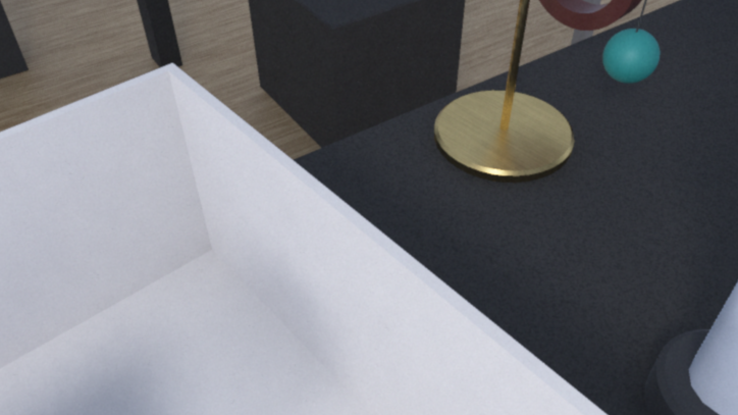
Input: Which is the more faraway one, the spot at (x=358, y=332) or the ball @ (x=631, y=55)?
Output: The ball @ (x=631, y=55).
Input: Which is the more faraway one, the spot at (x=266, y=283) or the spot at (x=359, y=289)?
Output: The spot at (x=266, y=283).
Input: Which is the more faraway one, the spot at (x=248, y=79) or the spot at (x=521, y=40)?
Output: The spot at (x=248, y=79).
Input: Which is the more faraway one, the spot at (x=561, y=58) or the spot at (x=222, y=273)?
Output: The spot at (x=561, y=58).
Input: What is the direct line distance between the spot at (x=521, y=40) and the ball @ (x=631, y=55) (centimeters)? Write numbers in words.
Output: Eleven centimetres.
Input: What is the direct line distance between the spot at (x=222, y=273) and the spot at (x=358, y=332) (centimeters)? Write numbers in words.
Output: Eighteen centimetres.
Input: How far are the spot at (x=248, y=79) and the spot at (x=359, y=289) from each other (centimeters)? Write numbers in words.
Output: One hundred ninety centimetres.
